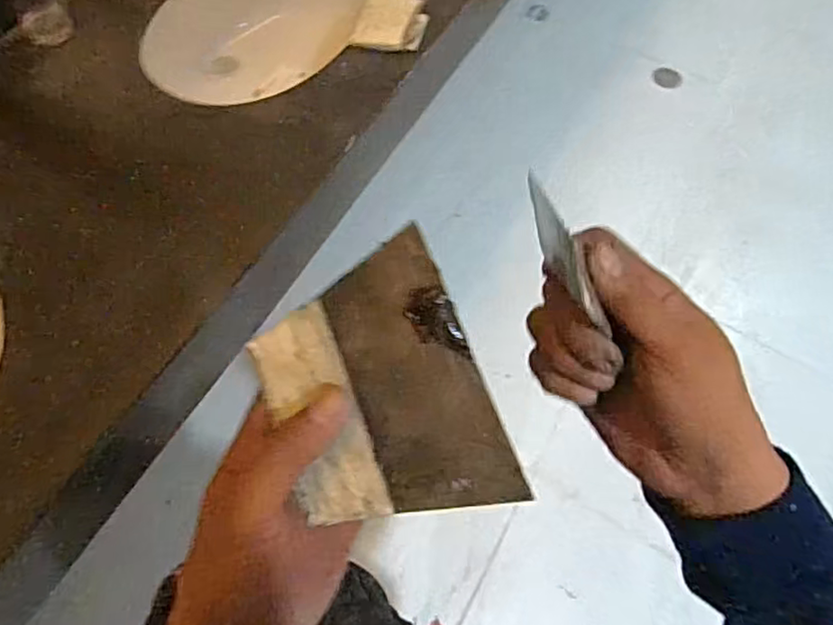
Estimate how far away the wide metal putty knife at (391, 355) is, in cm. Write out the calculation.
Opposite edges: (409, 223), (528, 502)
True span across the line of sight ~ 12.5 cm
Span in pixels = sqrt((528 - 409)**2 + (502 - 223)**2) = 303 px
Focal length ~ 610 px
Depth = focal length * true span / span in pixels = 610 * 12.5 / 303 = 25.2 cm
